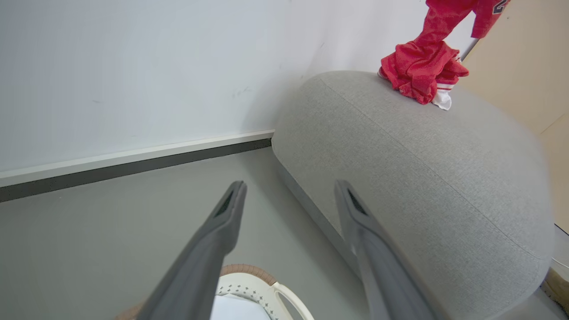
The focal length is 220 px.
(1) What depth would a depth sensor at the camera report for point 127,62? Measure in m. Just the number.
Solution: 0.360
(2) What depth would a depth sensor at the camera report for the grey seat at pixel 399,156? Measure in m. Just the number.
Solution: 0.360
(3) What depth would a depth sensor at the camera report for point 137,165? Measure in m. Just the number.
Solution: 0.509
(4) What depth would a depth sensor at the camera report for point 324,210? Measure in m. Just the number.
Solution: 0.482
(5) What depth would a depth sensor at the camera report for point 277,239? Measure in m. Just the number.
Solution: 0.526
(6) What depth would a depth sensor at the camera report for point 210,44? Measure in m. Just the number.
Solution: 0.419
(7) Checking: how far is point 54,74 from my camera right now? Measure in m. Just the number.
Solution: 0.310
